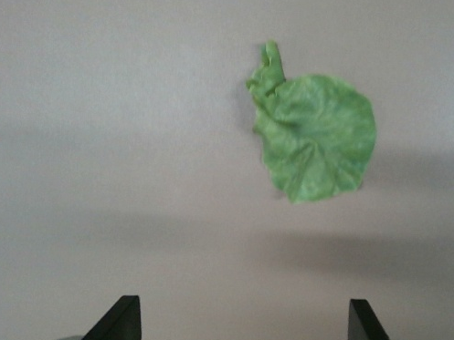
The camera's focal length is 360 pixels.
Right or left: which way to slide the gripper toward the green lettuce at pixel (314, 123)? right
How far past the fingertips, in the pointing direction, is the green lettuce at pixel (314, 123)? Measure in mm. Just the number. 143
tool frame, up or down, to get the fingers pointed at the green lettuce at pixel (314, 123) up
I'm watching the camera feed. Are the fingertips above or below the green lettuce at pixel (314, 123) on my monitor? below
